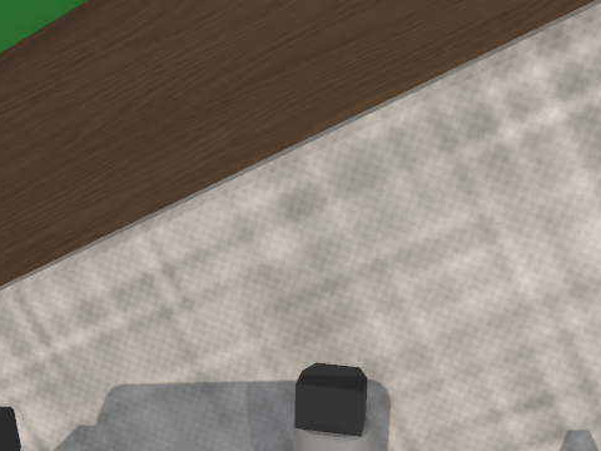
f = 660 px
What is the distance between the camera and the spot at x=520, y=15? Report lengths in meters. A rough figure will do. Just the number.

0.80

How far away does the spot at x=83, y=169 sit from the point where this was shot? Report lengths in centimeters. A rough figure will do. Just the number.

98

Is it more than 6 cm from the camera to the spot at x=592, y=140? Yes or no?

yes

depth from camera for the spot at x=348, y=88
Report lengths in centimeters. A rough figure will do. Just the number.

87

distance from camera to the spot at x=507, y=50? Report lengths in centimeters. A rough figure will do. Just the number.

12

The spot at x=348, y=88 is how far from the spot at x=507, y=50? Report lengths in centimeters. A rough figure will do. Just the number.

76

